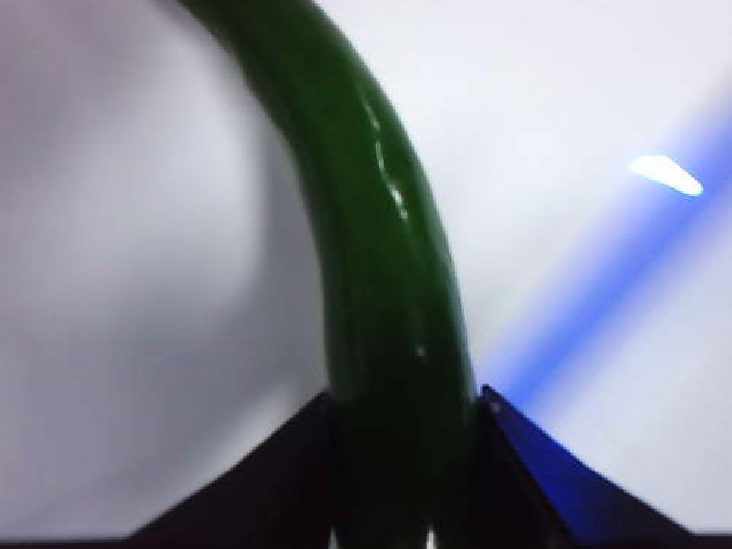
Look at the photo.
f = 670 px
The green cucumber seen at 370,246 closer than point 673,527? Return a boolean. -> false
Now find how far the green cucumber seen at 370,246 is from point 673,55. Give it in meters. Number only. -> 0.098
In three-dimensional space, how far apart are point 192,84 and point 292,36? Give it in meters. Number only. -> 0.027
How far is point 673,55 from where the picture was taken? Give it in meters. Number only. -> 0.156
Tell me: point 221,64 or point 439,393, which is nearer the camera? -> point 439,393
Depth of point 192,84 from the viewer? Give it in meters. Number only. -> 0.135
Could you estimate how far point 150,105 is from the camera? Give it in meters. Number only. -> 0.134
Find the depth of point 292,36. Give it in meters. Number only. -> 0.118
